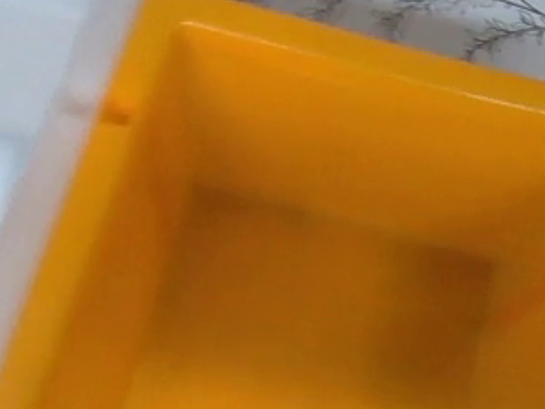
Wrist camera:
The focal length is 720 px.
Looking from the camera, how much further away is pixel column 432, row 232 than pixel column 88, row 262? Answer in millimetres.
80 mm
depth of pixel column 522, row 103
Answer in millimetres.
163 mm
How far away does pixel column 406, row 209 sit from the point where this was shot? Answer in millimetres.
213 mm
Pixel column 233, row 196 or pixel column 507, row 6: which one is nearer the camera?
pixel column 233, row 196
What's the depth of pixel column 90, row 397 in this frame? Answer in millimetres.
163 mm
I'm wondering how far pixel column 233, row 196 is from pixel column 406, row 209. Answer in millimetres.
54 mm
Estimate how far pixel column 432, row 232 lies from pixel column 522, row 103 in the physical scene. Answer in millimetres.
65 mm
